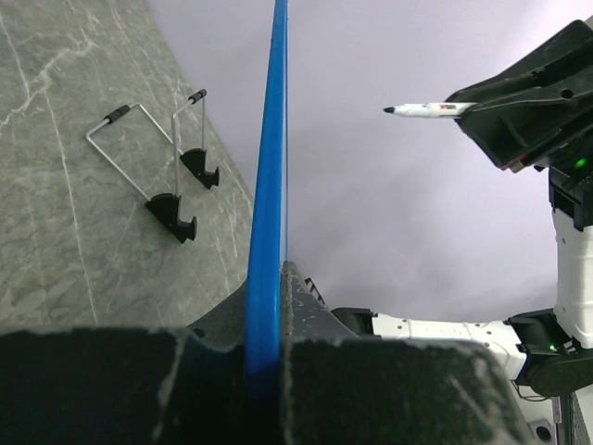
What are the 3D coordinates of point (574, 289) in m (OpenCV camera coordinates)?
(0.327, 0.076, 0.419)

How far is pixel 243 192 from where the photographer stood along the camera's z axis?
2.413 feet

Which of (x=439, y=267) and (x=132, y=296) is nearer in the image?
(x=132, y=296)

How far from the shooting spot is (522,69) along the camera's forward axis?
10.25 inches

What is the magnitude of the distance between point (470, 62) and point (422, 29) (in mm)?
107

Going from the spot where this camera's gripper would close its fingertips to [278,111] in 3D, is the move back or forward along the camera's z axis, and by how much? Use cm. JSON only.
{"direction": "back", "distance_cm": 4.1}

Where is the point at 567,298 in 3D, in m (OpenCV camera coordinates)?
(0.331, 0.089, 0.437)

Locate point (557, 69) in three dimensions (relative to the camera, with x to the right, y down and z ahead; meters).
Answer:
(0.194, -0.115, 0.266)

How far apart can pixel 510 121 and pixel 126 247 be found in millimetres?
378

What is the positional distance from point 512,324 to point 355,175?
39.1cm

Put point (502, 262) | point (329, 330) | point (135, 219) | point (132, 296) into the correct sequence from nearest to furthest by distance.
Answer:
point (329, 330), point (132, 296), point (135, 219), point (502, 262)

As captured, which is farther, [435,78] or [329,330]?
[435,78]

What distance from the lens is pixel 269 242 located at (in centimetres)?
7.4

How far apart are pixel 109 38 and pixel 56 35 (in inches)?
4.74

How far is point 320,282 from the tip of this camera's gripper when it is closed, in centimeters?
67.6

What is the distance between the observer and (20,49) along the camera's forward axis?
0.39 m

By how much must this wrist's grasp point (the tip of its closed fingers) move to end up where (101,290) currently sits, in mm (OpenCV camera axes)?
(-177, 44, 191)

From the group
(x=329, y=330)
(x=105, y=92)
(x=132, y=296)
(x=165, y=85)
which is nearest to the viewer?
(x=329, y=330)

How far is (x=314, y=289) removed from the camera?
810 mm

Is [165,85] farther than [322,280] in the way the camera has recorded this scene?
No

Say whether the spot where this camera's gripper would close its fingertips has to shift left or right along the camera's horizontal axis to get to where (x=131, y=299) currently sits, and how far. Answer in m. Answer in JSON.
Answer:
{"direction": "left", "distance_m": 0.160}

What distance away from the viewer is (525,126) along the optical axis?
26.9 cm

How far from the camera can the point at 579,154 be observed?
35.4 centimetres

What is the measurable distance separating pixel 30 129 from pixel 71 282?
0.531 ft

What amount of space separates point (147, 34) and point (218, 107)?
184 mm

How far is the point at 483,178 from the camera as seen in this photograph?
0.70 m

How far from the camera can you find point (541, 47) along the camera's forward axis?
0.865 feet
